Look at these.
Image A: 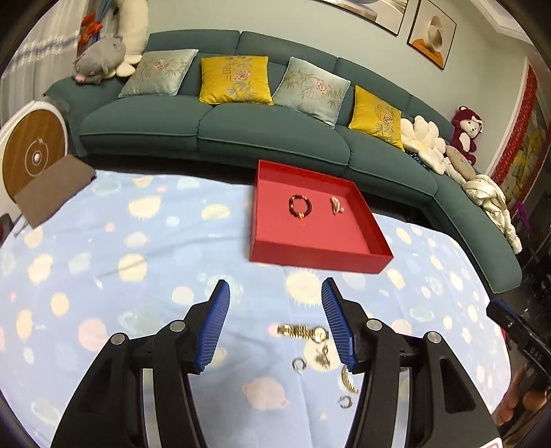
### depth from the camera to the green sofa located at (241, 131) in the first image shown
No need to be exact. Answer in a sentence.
The picture puts the green sofa located at (241, 131) in the first image shown at a depth of 32 inches.

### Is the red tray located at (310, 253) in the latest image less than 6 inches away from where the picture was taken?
No

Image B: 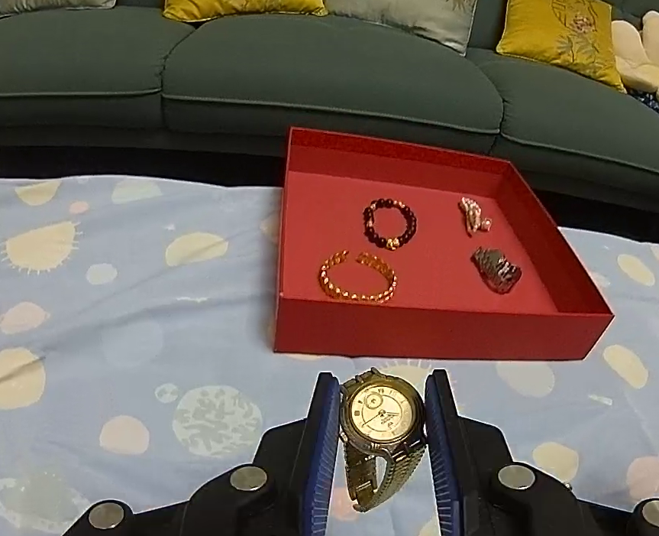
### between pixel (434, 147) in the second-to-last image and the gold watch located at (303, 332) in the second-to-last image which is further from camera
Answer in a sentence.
Measured from the camera, the farther of pixel (434, 147) in the second-to-last image and the gold watch located at (303, 332) in the second-to-last image is pixel (434, 147) in the second-to-last image.

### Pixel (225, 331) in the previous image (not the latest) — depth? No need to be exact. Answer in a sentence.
Pixel (225, 331) in the previous image (not the latest) sits 9 inches from the camera.

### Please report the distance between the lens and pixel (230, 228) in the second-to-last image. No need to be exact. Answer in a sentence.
Pixel (230, 228) in the second-to-last image lies at roughly 14 inches from the camera.

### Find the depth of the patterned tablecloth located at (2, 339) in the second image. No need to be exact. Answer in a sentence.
By my estimate, the patterned tablecloth located at (2, 339) in the second image is 10 inches from the camera.

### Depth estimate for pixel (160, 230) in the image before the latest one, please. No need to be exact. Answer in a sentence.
The range from the camera to pixel (160, 230) in the image before the latest one is 12 inches.

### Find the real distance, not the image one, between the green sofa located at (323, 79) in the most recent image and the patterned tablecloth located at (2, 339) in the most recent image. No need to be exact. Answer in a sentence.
The green sofa located at (323, 79) in the most recent image and the patterned tablecloth located at (2, 339) in the most recent image are 30 inches apart.

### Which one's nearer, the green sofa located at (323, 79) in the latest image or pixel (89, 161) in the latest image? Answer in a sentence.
Comparing how far the green sofa located at (323, 79) in the latest image and pixel (89, 161) in the latest image are from the camera, the nearer is the green sofa located at (323, 79) in the latest image.

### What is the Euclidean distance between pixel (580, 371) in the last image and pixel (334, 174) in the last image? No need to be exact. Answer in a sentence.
Measured in 3D, the distance from pixel (580, 371) in the last image to pixel (334, 174) in the last image is 12 inches.

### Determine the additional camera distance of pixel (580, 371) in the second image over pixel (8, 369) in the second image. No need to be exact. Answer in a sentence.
How much farther pixel (580, 371) in the second image is than pixel (8, 369) in the second image from the camera: 3 inches.

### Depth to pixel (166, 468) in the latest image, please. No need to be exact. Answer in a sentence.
The camera sees pixel (166, 468) in the latest image at a depth of 9 inches.

